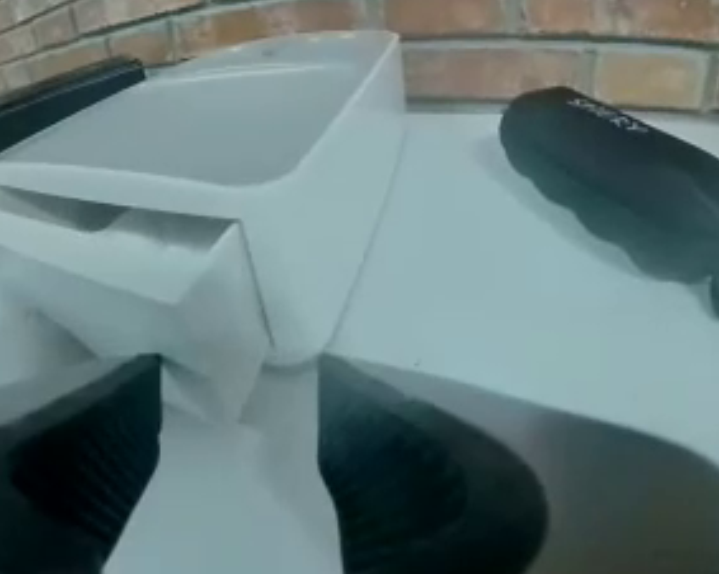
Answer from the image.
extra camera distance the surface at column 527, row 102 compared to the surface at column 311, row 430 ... 8.3 centimeters
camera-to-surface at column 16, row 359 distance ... 14.4 centimeters
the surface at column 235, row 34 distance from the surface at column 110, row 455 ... 39.8 centimeters
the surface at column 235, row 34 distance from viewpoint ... 32.5 centimeters
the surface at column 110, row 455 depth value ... 7.4 centimeters
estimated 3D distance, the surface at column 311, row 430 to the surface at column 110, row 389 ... 7.8 centimeters
